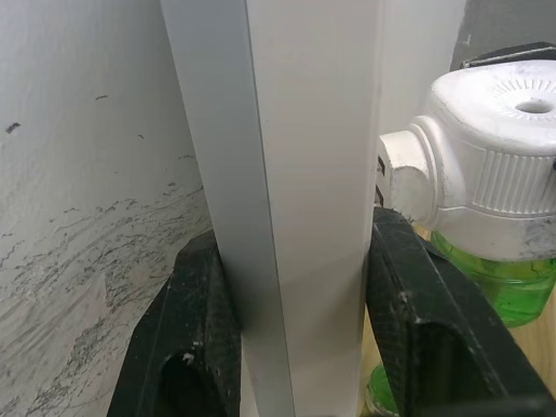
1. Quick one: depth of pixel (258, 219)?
7.0 centimetres
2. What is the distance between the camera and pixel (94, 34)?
9.2 centimetres
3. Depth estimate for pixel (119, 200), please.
11.4 centimetres
